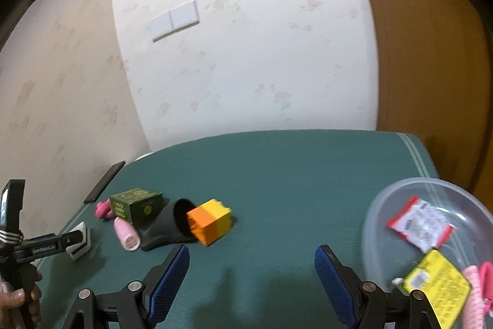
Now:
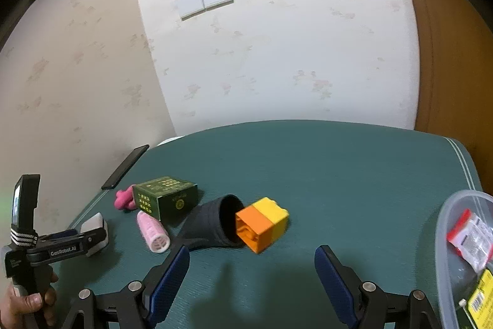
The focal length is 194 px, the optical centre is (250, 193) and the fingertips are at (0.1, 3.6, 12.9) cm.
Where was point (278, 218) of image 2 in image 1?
[220, 215]
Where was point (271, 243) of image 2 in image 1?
[219, 237]
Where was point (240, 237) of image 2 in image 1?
[193, 233]
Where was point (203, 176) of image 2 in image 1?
[171, 186]
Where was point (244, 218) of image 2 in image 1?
[194, 217]
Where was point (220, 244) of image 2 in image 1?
[178, 240]
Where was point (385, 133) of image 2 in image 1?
[338, 135]
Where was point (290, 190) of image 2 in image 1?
[242, 193]
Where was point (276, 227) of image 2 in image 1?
[219, 222]
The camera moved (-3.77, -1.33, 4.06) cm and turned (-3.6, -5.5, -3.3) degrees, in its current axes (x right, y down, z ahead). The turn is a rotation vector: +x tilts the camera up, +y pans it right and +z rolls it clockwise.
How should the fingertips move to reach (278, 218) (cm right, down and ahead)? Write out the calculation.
In image 1: (220, 215)
Lens distortion: small
Without the rotation = (220, 215) rotated by (3.6, 5.5, 3.3) degrees = (238, 201)
Shift in x = 238 - 278 = -40 px
Pixels from centre = 238 - 250 = -12 px
Depth = (focal length · move right - pixels from centre · move ahead) / shift = (194 · (-3.77) - (-12) · 4.06) / (-40) = (-731.38 - (-48.72)) / (-40) = -682.66 / (-40) = 17.1 cm
Right of the camera = (x - centre x) · depth / focal length = (278 - 250) · 17.1 / 194 = 2.5 cm
Down from the camera = (y - centre y) · depth / focal length = (218 - 193) · 17.1 / 194 = 2.2 cm
Offset = (right, down, depth) - fingertips = (2.5, 2.2, 17.1) - (0.1, 3.6, 12.9) = (2.4, -1.4, 4.2) cm
Between the fingers? no
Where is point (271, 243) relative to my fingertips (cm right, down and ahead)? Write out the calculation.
In image 1: (219, 237)
Lens distortion: small
Without the rotation = (219, 237) rotated by (3.6, 5.5, 3.3) degrees = (236, 223)
Shift in x = 236 - 271 = -35 px
Pixels from centre = 236 - 250 = -14 px
Depth = (focal length · move right - pixels from centre · move ahead) / shift = (194 · (-3.77) - (-14) · 4.06) / (-35) = (-731.38 - (-56.84)) / (-35) = -674.54 / (-35) = 19.3 cm
Right of the camera = (x - centre x) · depth / focal length = (271 - 250) · 19.3 / 194 = 2.1 cm
Down from the camera = (y - centre y) · depth / focal length = (243 - 193) · 19.3 / 194 = 5.0 cm
Offset = (right, down, depth) - fingertips = (2.1, 5.0, 19.3) - (0.1, 3.6, 12.9) = (2.0, 1.4, 6.4) cm
Between the fingers? no
